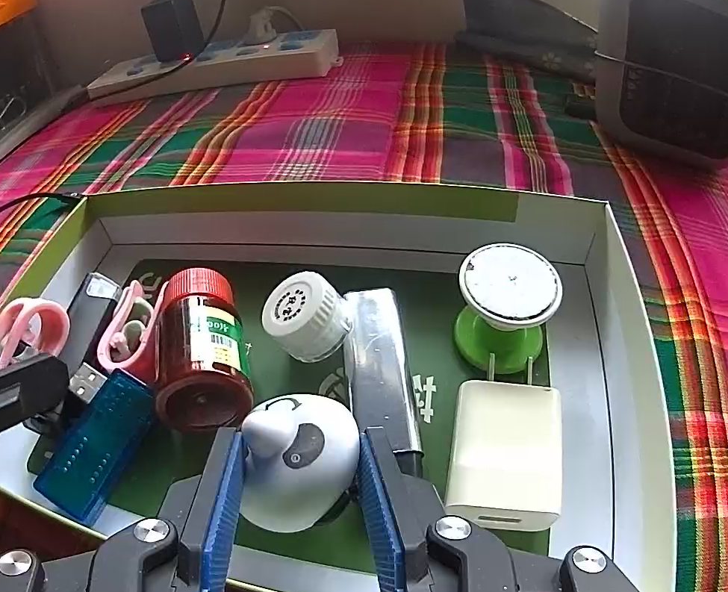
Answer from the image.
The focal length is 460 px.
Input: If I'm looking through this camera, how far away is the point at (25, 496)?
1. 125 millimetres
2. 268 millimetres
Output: 1
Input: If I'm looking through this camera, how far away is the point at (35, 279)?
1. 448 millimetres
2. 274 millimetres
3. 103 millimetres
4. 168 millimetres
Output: 4
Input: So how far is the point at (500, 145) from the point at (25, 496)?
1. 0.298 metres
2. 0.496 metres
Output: 1
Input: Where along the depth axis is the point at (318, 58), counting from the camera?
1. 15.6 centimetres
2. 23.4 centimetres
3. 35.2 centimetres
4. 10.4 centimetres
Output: 3
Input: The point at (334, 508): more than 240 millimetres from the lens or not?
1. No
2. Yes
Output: 1
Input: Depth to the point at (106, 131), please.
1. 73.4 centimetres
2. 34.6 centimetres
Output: 2
